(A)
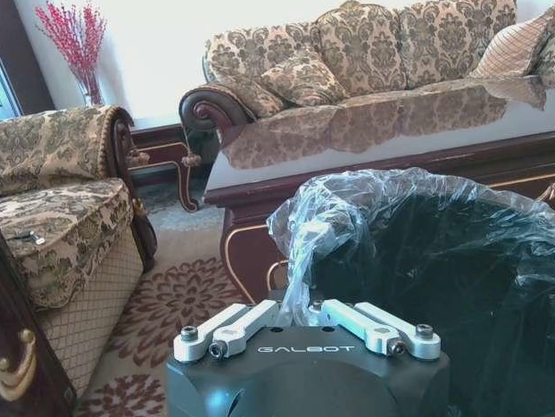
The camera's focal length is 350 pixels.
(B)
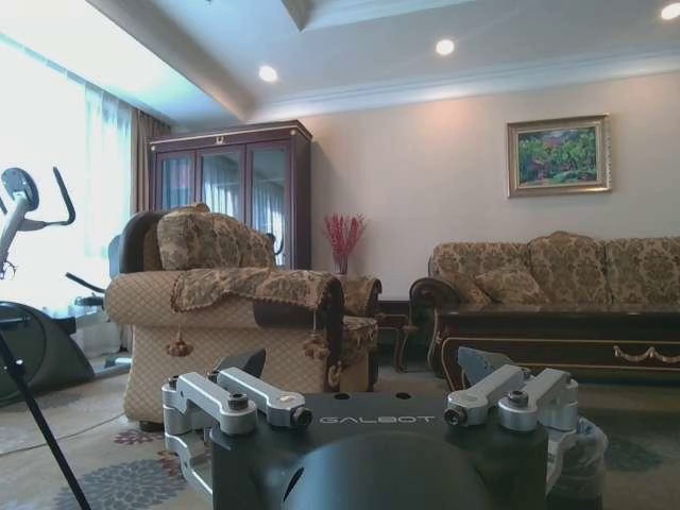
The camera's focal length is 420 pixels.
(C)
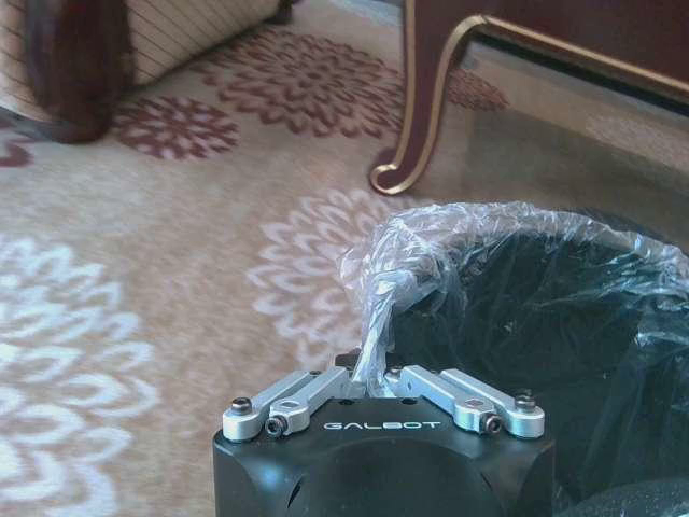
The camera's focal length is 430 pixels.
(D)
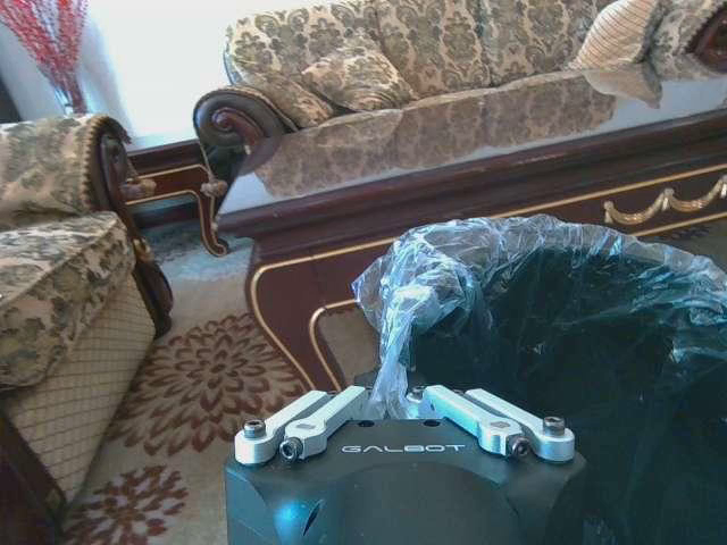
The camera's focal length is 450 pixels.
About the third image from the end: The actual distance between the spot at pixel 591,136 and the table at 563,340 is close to 8ft.
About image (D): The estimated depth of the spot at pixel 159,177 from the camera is 6ft.
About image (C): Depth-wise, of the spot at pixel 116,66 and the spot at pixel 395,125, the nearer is the spot at pixel 116,66.
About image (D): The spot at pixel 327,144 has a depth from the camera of 3ft.
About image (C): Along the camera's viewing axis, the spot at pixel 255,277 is 2ft out.
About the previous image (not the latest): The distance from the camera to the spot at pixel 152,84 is 3ft.
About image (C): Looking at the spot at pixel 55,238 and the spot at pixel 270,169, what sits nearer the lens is the spot at pixel 55,238.
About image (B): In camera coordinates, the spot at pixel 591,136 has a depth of 11ft.
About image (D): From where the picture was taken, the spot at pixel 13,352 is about 2ft away.
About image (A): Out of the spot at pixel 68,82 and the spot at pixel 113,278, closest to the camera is the spot at pixel 113,278.
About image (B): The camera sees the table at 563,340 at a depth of 5ft.
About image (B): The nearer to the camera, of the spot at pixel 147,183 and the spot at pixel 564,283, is the spot at pixel 564,283.
